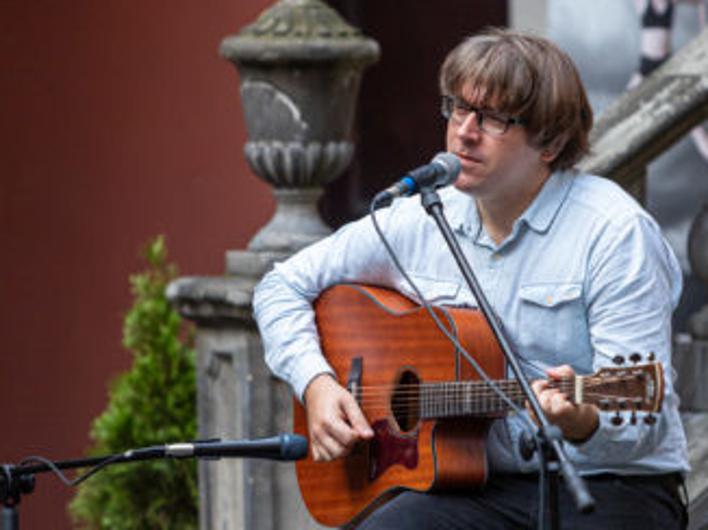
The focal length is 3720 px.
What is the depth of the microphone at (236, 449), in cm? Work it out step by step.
Edges: (163, 447), (308, 447)
Real size across the line of sight ~ 25.8 cm
Apparent size = 308 - 163 = 145 px
Depth = focal length * real size / apparent size = 3720 * 25.8 / 145 = 661.9 cm
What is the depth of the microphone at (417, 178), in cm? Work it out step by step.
Edges: (376, 208), (456, 157)
Real size across the line of sight ~ 17.7 cm
Apparent size = sqrt((456 - 376)**2 + (208 - 157)**2) = 95 px
Depth = focal length * real size / apparent size = 3720 * 17.7 / 95 = 693.1 cm
